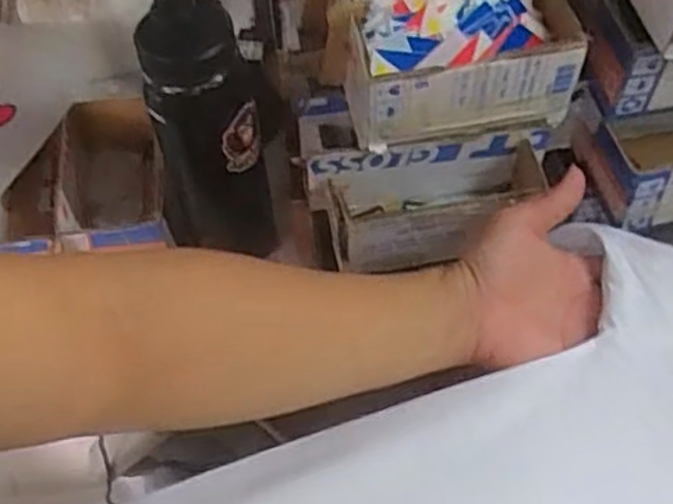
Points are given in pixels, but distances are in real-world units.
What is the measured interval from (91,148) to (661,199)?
0.550 metres

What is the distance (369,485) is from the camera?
475 mm

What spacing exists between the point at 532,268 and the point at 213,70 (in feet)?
0.813

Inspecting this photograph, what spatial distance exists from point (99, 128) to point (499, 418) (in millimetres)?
518

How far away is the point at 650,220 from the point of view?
627 mm

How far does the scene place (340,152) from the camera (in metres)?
0.588

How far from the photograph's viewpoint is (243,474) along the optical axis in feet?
1.640

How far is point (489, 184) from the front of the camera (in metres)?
0.637

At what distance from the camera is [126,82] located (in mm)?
874

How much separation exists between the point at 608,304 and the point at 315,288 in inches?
7.51

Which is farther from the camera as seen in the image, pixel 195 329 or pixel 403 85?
pixel 403 85

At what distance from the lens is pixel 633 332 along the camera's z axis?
50.0 cm

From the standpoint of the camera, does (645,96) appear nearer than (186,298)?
No

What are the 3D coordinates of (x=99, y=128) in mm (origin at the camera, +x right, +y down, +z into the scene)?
(-242, -126, 806)

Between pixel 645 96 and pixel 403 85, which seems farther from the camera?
pixel 645 96

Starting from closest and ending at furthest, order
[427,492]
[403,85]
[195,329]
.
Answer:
[195,329] < [427,492] < [403,85]

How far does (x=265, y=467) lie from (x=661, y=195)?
0.350 m

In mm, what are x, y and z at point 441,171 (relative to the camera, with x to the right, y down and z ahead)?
(82, -63, 625)

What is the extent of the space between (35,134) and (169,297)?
0.380 m

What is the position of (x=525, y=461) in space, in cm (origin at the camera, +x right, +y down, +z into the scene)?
(11.0, 12.1, 47.5)

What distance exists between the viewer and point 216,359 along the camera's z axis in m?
0.400

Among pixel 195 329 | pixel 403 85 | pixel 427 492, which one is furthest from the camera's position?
pixel 403 85

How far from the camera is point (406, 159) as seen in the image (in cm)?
60.7
